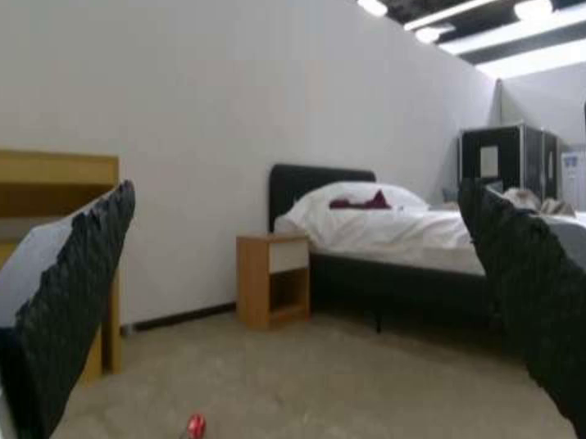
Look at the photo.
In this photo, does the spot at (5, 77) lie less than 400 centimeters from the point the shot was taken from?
yes
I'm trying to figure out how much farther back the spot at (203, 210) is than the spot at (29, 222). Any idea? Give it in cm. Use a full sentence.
Along the optical axis, the spot at (203, 210) lies beyond the spot at (29, 222) by 79 centimeters.
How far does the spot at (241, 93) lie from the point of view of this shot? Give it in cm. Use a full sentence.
Looking through the camera, the spot at (241, 93) is about 299 centimeters away.
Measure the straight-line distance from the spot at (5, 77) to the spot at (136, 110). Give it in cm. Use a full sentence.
Measured point to point, the spot at (5, 77) and the spot at (136, 110) are 70 centimeters apart.
